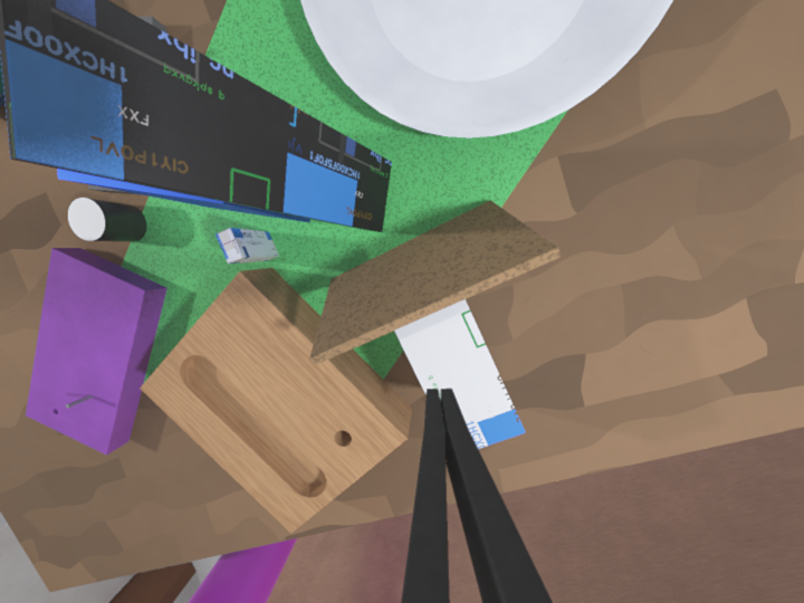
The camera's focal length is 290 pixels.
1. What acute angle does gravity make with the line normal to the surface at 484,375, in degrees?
0
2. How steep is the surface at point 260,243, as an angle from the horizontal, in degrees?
90
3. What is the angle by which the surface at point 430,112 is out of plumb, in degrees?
62
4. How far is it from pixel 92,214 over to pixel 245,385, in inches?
8
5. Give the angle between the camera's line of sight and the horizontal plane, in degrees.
78
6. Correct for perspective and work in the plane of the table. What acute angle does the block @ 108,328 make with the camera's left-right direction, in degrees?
67
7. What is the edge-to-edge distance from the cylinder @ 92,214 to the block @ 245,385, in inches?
5
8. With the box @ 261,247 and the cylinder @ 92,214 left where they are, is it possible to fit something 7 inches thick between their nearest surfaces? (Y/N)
N
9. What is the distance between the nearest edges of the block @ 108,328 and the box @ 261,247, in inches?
4
